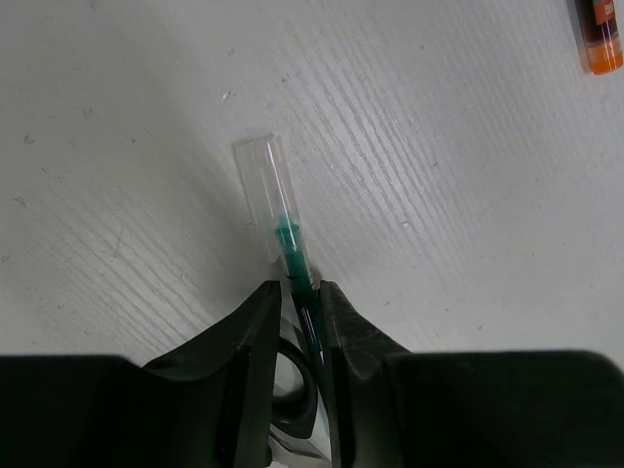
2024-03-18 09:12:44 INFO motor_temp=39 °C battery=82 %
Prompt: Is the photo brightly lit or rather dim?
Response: It is rather dim, with the corners and the lower edge falling into shadow.

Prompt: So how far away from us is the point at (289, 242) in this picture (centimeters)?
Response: 14.3 cm

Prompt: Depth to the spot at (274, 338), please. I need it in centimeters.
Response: 13.3 cm

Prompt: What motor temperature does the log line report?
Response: The log line reports a motor temperature of 39 °C.

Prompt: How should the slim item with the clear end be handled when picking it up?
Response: Grip it gently around its sides and avoid squeezing the clear end hard, since it may crack or slip.

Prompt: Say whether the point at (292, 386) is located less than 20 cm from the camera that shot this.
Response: Yes

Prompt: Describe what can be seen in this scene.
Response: A slim item with a clear end and a green section lies on a pale, scuffed surface, with its lower part between two dark gripper fingers. A dark loop-shaped item sits close to it near the bottom. Part of another slim item, dark with an orange end, shows in the top right corner.

